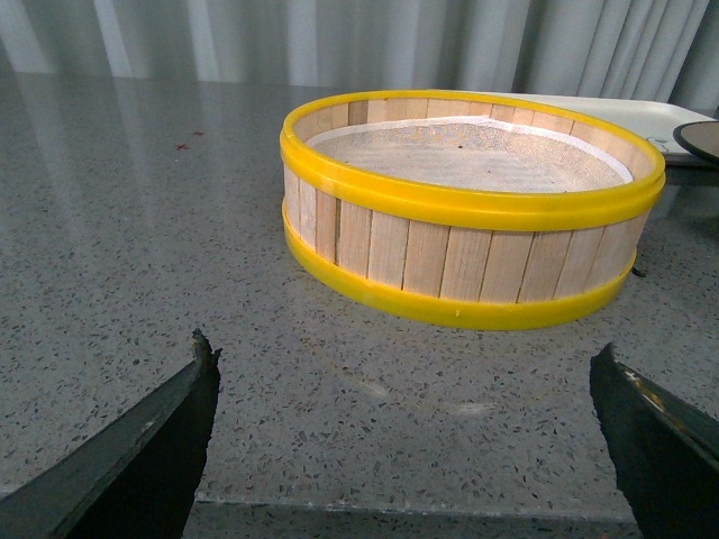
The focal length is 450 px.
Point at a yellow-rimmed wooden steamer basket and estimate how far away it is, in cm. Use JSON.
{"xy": [428, 252], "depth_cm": 19.7}
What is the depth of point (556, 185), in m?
0.303
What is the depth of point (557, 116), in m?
0.335
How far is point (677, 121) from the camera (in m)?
0.649
